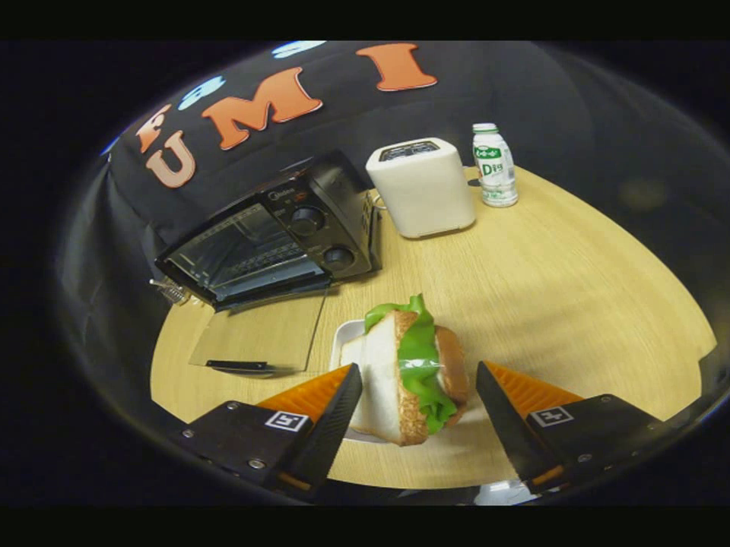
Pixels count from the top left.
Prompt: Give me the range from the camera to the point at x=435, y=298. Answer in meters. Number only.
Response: 0.274

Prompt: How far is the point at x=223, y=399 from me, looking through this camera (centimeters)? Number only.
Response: 30.4

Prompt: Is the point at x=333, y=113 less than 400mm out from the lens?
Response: no

